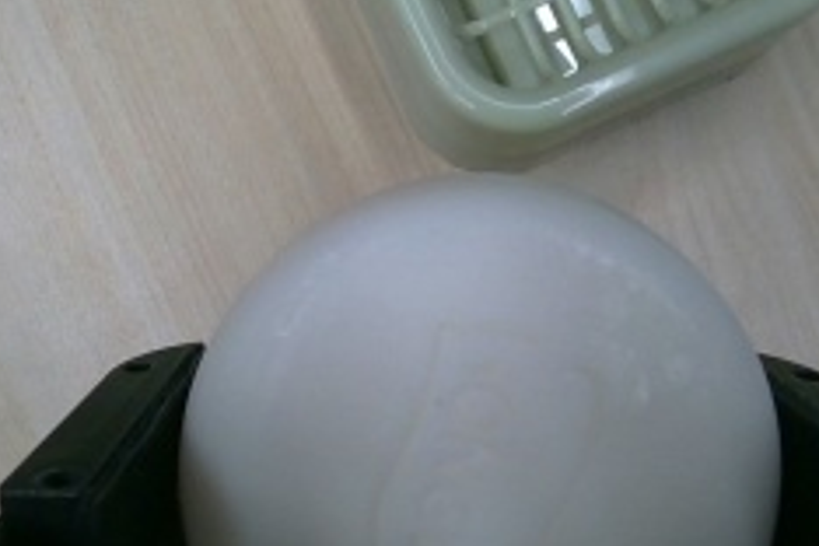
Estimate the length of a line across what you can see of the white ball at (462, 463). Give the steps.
Actual size: about 6.1 cm
Endpoints: (183, 463), (778, 463)
Apparent size = 778 - 183 = 595 px
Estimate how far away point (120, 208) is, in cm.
16.8
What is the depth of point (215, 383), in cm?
7.7
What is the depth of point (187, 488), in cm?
7.9
